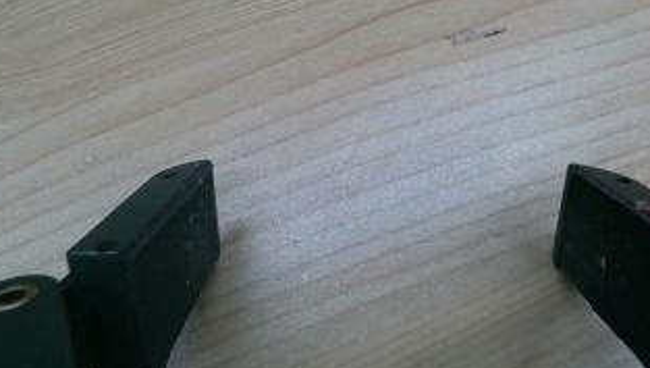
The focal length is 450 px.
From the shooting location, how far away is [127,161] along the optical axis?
11.6cm

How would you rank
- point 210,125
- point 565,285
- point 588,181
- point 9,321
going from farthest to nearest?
point 210,125 → point 565,285 → point 588,181 → point 9,321

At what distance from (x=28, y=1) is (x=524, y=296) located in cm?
16.6

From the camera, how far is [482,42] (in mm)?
130

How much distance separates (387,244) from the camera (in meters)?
0.104

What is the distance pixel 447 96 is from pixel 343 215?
0.045m

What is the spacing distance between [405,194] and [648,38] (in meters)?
0.092

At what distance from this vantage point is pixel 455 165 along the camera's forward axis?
0.112 m

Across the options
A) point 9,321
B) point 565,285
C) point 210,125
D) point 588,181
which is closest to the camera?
point 9,321

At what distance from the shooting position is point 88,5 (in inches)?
5.51

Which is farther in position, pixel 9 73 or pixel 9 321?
pixel 9 73

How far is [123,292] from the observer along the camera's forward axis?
6.1 centimetres

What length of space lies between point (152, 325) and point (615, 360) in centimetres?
9.0

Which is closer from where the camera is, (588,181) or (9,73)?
(588,181)

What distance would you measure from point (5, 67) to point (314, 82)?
8.9 cm

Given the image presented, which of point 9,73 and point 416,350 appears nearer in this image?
point 416,350

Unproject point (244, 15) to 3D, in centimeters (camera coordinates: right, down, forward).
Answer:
(-2.5, -5.2, 13.7)

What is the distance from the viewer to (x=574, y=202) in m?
0.082

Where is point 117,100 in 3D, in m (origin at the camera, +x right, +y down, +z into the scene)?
(-0.057, -0.023, 0.124)

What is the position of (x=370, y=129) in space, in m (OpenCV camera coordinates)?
(0.012, -0.014, 0.118)

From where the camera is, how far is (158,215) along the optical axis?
71 mm

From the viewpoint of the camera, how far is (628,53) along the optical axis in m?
0.127

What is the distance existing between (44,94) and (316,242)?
8.7 cm
